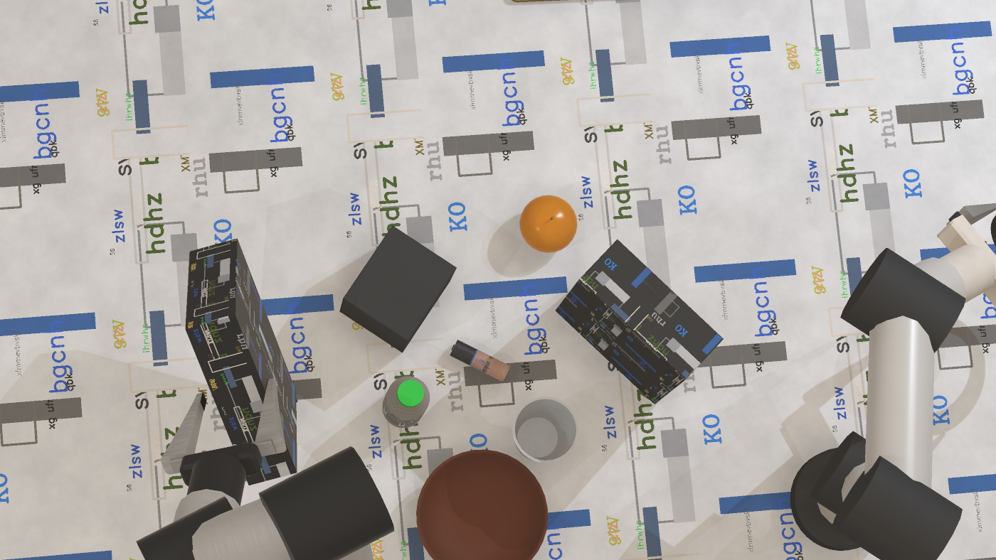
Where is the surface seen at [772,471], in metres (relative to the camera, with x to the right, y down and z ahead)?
(0.326, 0.228, 3.168)

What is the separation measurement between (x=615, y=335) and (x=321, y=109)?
0.46 metres

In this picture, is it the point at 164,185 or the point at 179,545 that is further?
the point at 164,185

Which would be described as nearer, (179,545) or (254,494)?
(179,545)

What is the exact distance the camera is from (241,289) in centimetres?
293.5

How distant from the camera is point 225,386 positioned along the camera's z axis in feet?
9.53

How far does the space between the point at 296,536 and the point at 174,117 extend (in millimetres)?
807

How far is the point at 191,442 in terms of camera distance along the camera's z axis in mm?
2868

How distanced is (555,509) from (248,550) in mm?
619

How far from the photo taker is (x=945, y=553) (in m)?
3.17

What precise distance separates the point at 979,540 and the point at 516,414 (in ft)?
1.93

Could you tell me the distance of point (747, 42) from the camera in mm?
3257

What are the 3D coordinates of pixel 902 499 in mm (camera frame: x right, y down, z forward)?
(412, 224, 2709)

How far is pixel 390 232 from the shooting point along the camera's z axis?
10.085ft

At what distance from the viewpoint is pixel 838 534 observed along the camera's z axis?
3128 mm

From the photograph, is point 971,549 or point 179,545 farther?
point 971,549

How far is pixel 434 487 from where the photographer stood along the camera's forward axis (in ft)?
10.18
